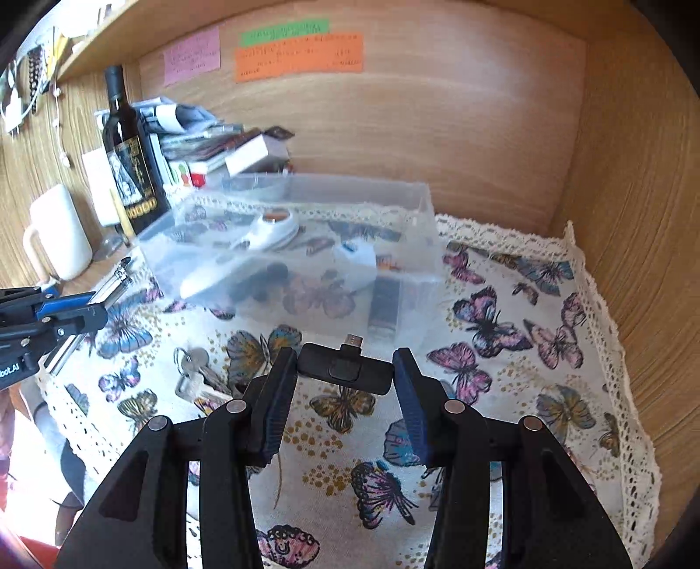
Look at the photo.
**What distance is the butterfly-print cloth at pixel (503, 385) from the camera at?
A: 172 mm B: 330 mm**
A

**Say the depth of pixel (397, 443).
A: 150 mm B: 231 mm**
A

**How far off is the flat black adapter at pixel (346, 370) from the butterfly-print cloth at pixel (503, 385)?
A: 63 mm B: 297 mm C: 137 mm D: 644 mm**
C

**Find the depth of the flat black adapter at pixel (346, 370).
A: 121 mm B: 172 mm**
A

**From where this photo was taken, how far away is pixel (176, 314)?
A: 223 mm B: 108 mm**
A

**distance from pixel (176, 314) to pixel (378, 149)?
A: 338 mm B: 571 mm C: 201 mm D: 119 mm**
A

